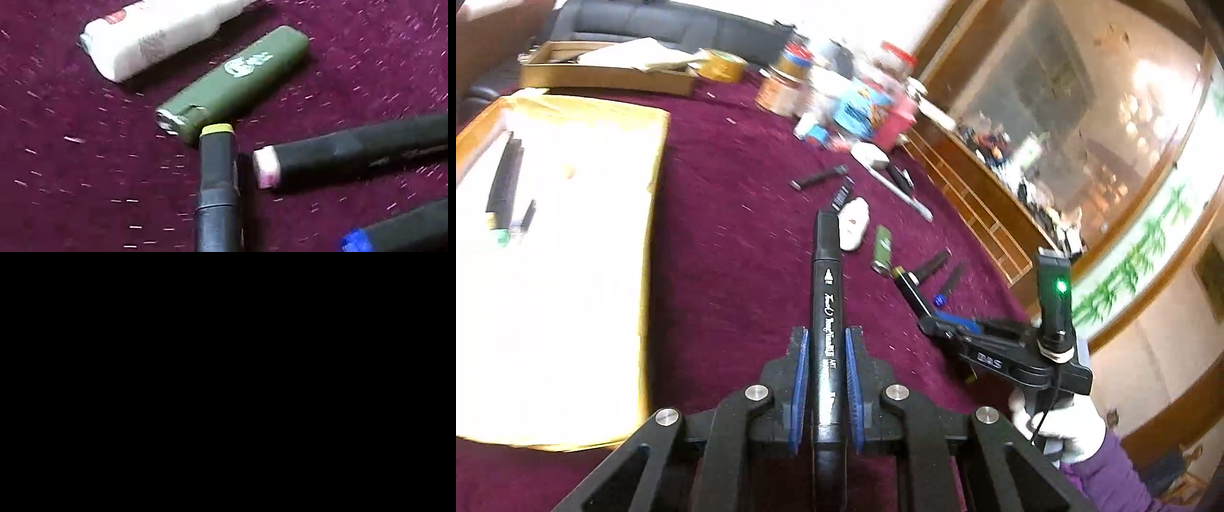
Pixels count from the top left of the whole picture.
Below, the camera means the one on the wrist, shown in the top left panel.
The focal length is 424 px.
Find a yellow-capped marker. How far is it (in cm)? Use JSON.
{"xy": [221, 218], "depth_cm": 13.2}
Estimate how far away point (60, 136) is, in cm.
17.6
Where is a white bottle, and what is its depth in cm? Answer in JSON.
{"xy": [169, 26], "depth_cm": 18.1}
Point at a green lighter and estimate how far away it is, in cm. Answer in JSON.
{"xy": [237, 81], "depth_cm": 17.0}
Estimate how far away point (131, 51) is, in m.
0.18
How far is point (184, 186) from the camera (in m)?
0.16
